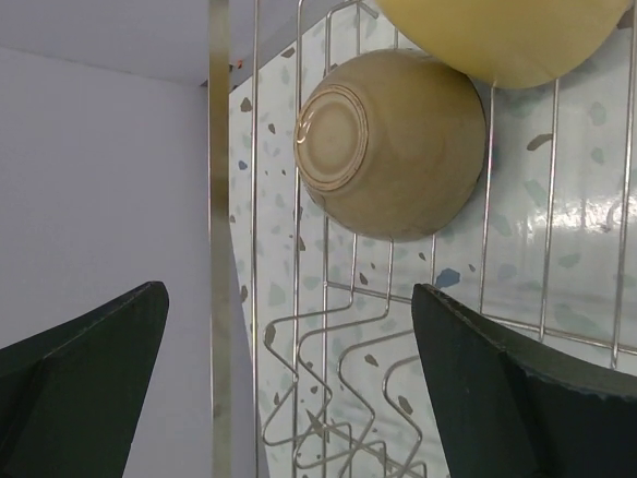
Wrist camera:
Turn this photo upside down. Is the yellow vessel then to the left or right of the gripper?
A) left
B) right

A)

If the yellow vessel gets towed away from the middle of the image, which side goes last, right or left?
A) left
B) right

A)

